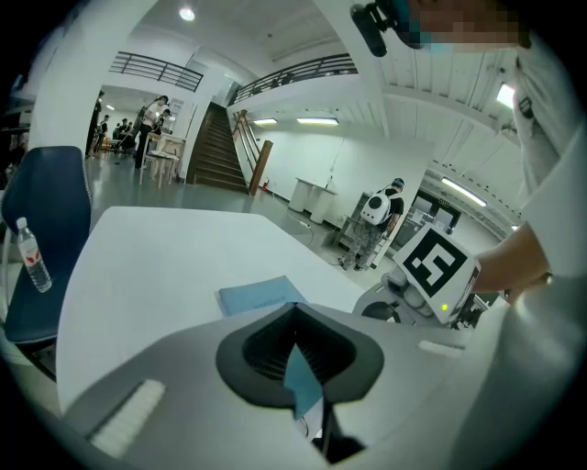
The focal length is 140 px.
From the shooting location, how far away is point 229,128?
138.56 inches

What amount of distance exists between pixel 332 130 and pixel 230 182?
2.72 metres

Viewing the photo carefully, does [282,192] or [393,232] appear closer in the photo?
[393,232]

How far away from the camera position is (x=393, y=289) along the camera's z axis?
0.491ft

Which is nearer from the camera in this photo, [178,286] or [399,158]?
[178,286]

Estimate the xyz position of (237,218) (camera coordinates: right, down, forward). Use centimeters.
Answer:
(-21.8, -6.3, 51.9)

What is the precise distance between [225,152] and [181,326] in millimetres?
3922

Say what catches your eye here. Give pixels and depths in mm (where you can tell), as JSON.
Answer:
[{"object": "person", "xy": [380, 206]}, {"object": "notebook", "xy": [261, 296], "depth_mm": 235}]

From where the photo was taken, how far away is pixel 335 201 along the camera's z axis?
3.01m

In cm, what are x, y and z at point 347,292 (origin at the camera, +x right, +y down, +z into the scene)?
(15.6, 16.8, 36.7)

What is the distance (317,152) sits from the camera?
124.91 inches

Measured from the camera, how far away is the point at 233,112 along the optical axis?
12.106 feet

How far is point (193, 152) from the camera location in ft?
5.80

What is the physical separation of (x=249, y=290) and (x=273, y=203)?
2.94 m

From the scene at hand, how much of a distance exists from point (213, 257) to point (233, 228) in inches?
6.80

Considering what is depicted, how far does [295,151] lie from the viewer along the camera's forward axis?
139.63 inches

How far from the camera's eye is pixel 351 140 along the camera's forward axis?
2.65m

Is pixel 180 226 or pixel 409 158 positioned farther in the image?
pixel 409 158
